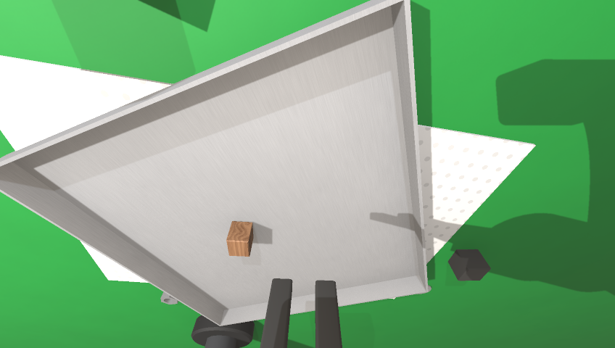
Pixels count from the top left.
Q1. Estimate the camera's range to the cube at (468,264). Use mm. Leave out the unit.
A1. 230

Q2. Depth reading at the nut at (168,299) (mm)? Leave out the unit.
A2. 293

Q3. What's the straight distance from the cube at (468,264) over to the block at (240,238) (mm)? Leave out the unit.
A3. 223

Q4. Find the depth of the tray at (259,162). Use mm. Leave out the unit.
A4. 167

